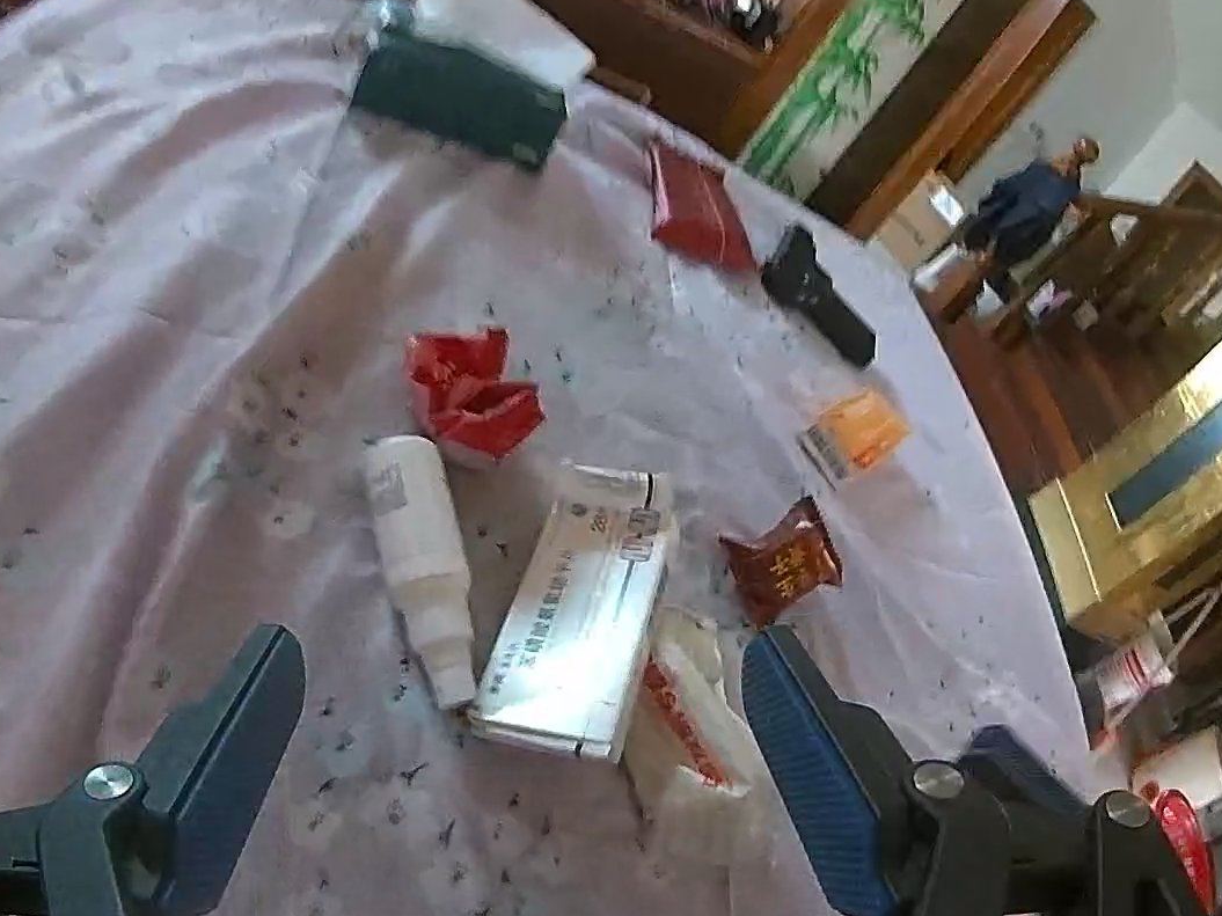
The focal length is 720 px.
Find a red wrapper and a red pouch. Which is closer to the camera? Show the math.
Red wrapper: at (468, 410), depth ≈ 27.8 cm
Red pouch: at (693, 217), depth ≈ 51.5 cm
Comparison: 27.8 < 51.5
Closer to the camera: red wrapper
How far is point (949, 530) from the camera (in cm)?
45.0
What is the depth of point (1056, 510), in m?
1.789
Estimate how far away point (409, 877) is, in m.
0.194
